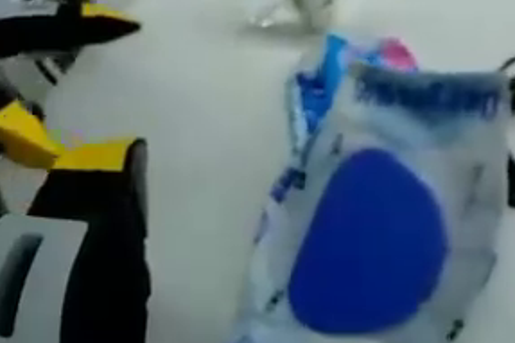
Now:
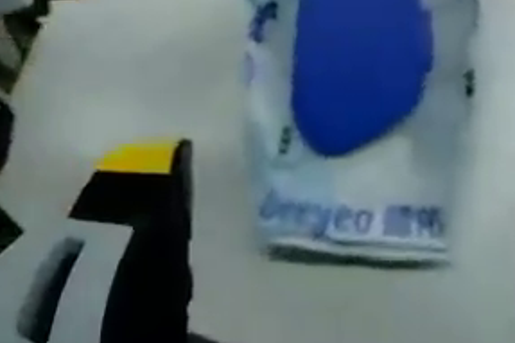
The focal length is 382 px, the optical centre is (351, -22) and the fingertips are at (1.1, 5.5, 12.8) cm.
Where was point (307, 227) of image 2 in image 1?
out of view
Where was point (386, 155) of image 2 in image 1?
out of view
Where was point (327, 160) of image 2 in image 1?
[306, 332]
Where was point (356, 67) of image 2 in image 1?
[359, 274]
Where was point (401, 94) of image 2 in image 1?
[392, 308]
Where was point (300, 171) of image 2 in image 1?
[278, 331]
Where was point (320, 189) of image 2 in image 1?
out of view
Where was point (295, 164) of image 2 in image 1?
[276, 322]
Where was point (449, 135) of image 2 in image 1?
out of view
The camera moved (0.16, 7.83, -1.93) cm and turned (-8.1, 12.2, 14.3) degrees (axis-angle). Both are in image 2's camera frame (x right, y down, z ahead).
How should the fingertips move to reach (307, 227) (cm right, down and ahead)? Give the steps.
In image 1: out of view, so can't triangulate
Depth ≈ 14.7 cm
Right of the camera ≈ -2.0 cm
Down from the camera ≈ 11.4 cm
Offset = (right, down, depth) - fingertips = (-2.0, 11.4, 14.7) - (1.1, 5.5, 12.8) = (-3.1, 5.9, 1.9) cm
Between the fingers? no
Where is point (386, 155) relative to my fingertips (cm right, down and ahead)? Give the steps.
In image 1: out of view, so can't triangulate
Depth ≈ 16.7 cm
Right of the camera ≈ 1.7 cm
Down from the camera ≈ 8.4 cm
Offset = (right, down, depth) - fingertips = (1.7, 8.4, 16.7) - (1.1, 5.5, 12.8) = (0.6, 2.9, 3.9) cm
Between the fingers? no
